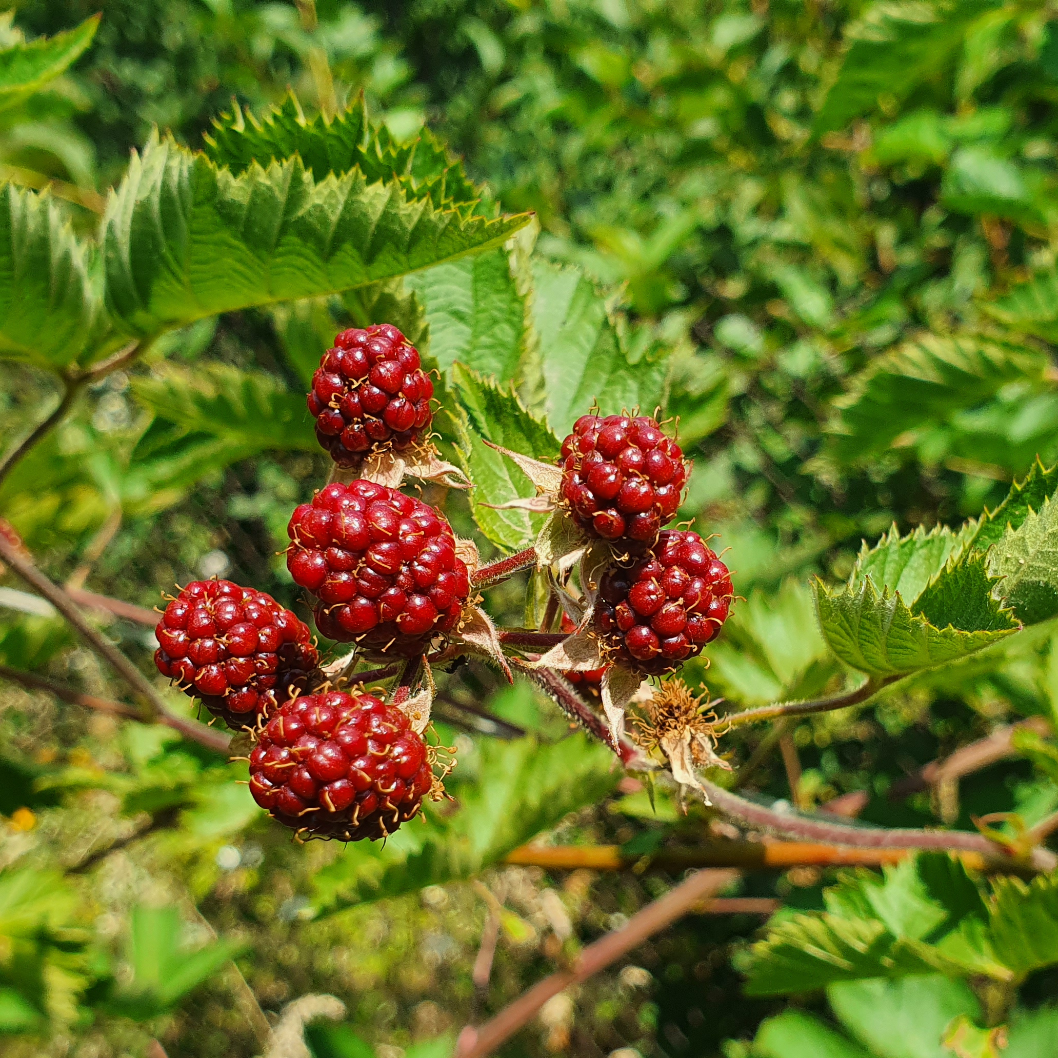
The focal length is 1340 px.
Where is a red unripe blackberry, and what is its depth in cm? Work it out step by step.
Location: (339, 766)
Opposite edges: (248, 756), (432, 777)
Span in the image = √((432 − 248)² + (777 − 756)²) = 185 px
True span ≈ 1.6 cm
Depth = focal length × true span / span in the image = 1340 × 1.6 / 185 = 11.6 cm
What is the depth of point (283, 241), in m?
0.135
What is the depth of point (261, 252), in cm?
13.7
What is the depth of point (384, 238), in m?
0.133
